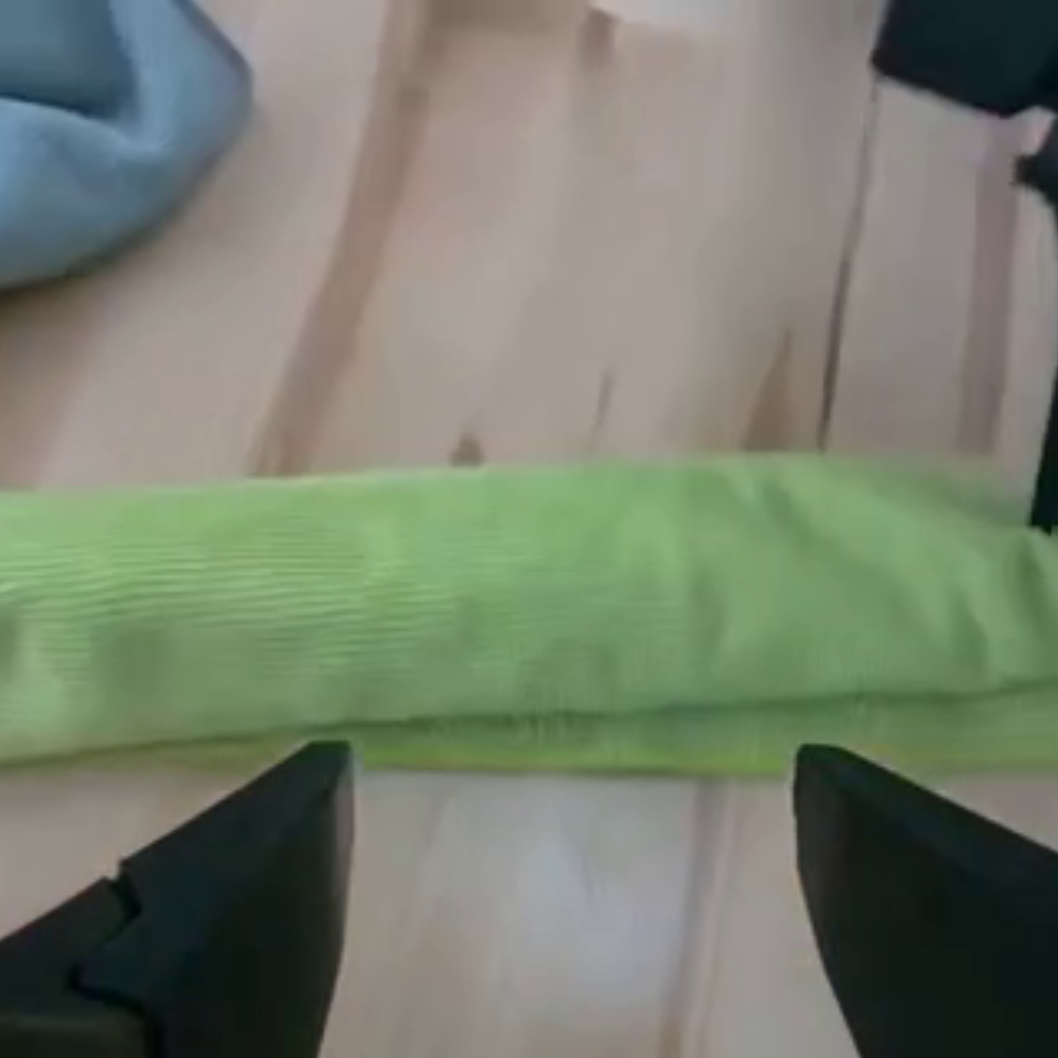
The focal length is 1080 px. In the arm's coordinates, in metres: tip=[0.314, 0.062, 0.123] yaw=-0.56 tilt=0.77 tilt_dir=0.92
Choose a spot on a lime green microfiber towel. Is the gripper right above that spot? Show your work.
Lime green microfiber towel: pixel (626, 619)
Going straight down, the gripper lands at: (478, 930)
Gap right in the image ≈ 0.027 m
Gap up in the image ≈ 0.056 m
Image right, in the arm's axes = (cos(yaw), sin(yaw)) = (cos(-0.56), sin(-0.56)) = (0.847, -0.531)
Image up, in the arm's axes = (-sin(yaw), cos(yaw)) = (0.531, 0.847)
Move = gap right × image right + gap up × image up = 0.027 × (0.847, -0.531) + 0.056 × (0.531, 0.847) = (0.053, 0.033) m
Goal = tip + move = (0.314, 0.062) + (0.053, 0.033) = (0.367, 0.095) m
Length of the move = √(0.053² + 0.033²) = 0.062 m
Lined up (within 0.02 m)? 0.062 ≥ 0.02, so no
